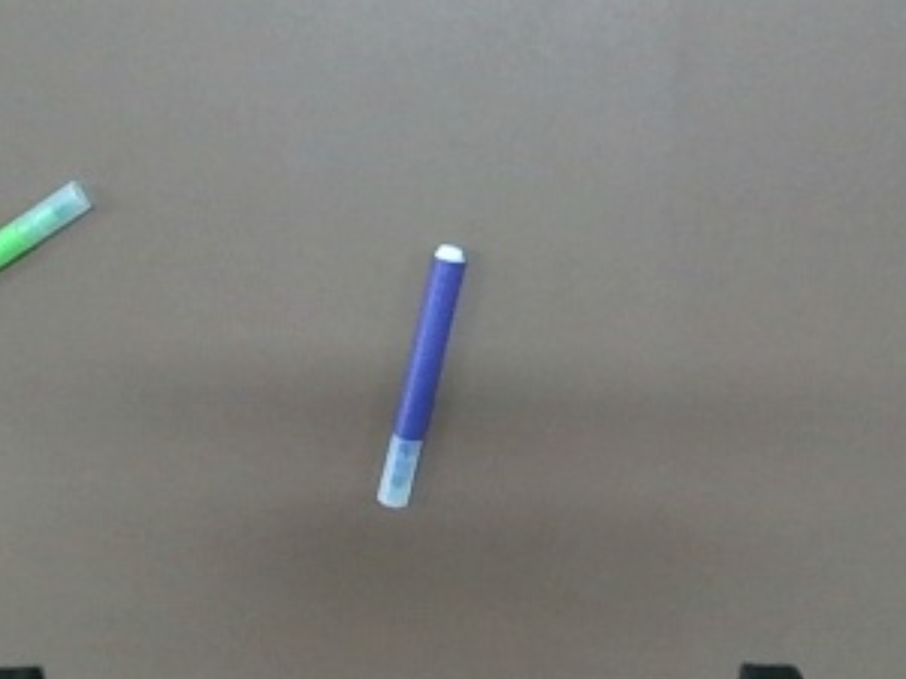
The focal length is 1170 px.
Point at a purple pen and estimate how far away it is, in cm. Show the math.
Position in the image: (448, 261)
Opposite edges: (392, 505), (452, 246)
Size in pixels = √((452 − 392)² + (505 − 246)²) = 266 px
True size ≈ 13.3 cm
Depth = focal length × true size ÷ size in pixels = 1170 × 13.3 ÷ 266 = 58.5 cm
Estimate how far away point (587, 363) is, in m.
0.58
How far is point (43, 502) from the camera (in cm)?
59.2
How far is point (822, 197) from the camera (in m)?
0.56
